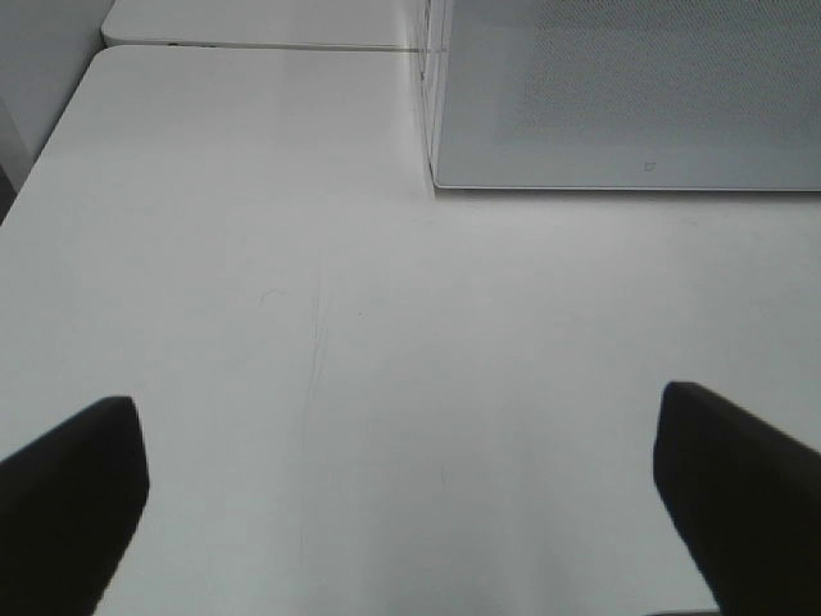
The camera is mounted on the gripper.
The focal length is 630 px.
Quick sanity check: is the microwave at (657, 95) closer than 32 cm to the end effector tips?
no
